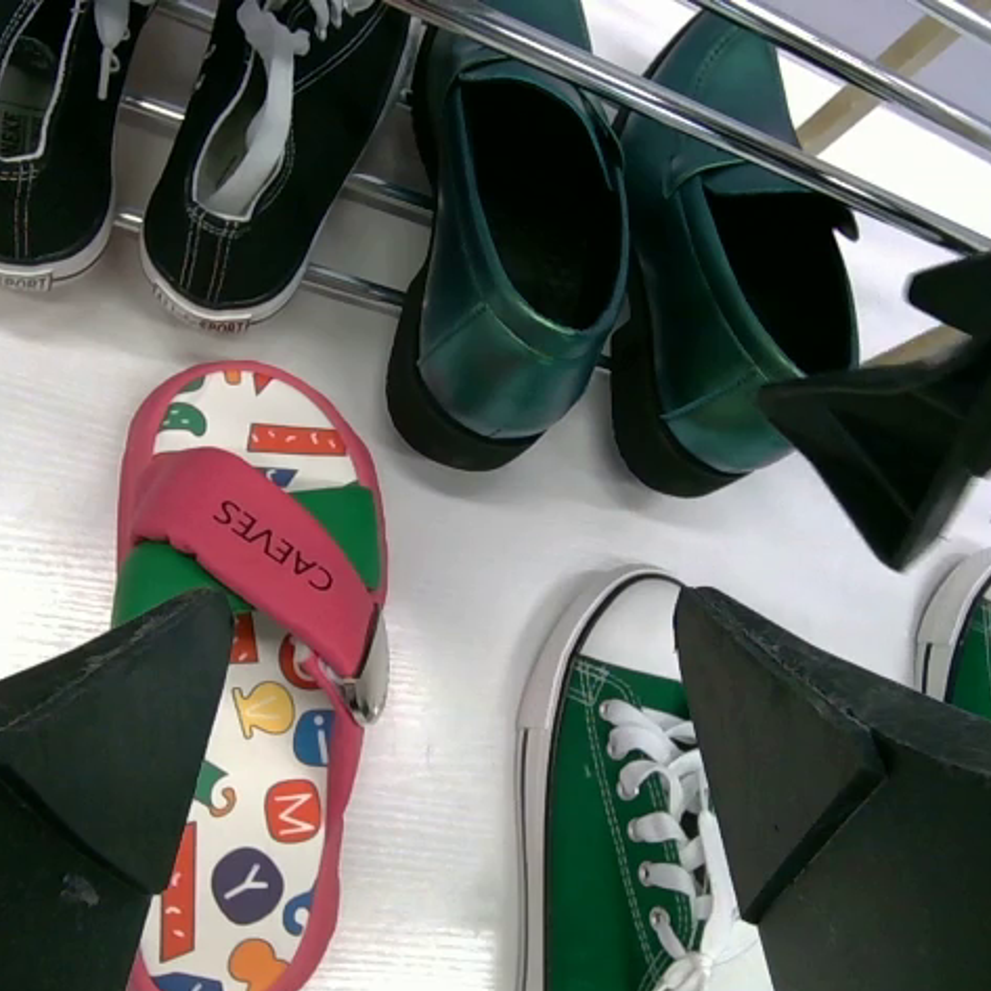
**If a sheet were pulled sideways across the picture so it covered the sneaker seen at (x=614, y=841) before the flip-flop seen at (x=258, y=694), which side would it come from, right or left?
[A] left [B] right**
[B] right

**A puck slides from the flip-flop seen at (x=258, y=694) horizontally toward the right border of the image. Will it go over the image's central vertical line?
[A] no [B] yes**
[B] yes

**Suppose the gripper grabbed at its current spot and missed the sneaker seen at (x=614, y=841); from the camera's view, was the miss to the left or right of the sneaker seen at (x=614, y=841)?
[A] right [B] left**
[B] left

